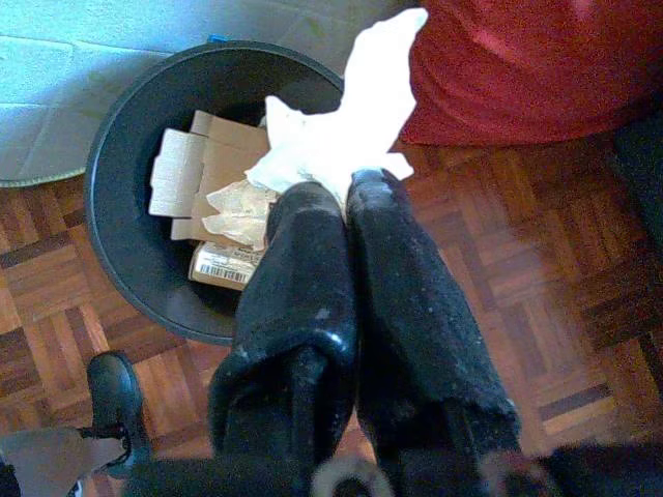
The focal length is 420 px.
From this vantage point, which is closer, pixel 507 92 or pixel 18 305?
pixel 507 92

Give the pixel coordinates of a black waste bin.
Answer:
(124, 154)

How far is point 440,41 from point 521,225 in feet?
1.196

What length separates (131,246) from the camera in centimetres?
43.7

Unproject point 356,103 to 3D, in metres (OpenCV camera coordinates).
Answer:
(0.008, -0.035, 0.104)

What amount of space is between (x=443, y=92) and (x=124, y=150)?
36.0 centimetres

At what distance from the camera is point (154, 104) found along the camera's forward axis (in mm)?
420

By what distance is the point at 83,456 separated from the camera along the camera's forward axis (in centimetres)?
51.0

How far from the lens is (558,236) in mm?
674

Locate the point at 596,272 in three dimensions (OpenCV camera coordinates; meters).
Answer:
(0.440, 0.048, 0.673)

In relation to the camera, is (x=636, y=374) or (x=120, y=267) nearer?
(x=120, y=267)

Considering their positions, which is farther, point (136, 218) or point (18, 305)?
point (18, 305)

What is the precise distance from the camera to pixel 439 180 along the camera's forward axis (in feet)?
2.226

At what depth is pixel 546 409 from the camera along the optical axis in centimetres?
66.7

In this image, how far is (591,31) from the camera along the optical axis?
0.372 meters

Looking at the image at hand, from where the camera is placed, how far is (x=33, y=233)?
679 millimetres

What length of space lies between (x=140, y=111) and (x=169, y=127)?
5.5 cm

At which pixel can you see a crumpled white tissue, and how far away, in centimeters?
(356, 114), 10.3 centimeters

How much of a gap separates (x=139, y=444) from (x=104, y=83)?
0.524m
